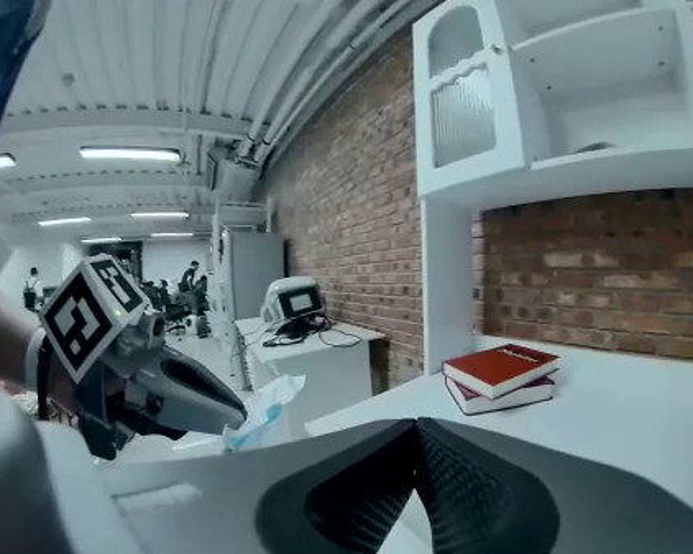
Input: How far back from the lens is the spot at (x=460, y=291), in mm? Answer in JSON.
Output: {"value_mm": 720}
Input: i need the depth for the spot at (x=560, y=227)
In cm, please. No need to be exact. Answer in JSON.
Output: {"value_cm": 54}
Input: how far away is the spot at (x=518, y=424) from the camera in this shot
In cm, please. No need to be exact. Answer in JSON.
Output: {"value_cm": 34}
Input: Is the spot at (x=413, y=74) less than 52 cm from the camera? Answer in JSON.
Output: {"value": false}
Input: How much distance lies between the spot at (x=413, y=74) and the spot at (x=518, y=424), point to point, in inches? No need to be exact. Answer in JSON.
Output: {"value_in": 60}
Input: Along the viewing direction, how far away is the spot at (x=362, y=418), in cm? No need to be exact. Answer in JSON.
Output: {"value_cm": 48}
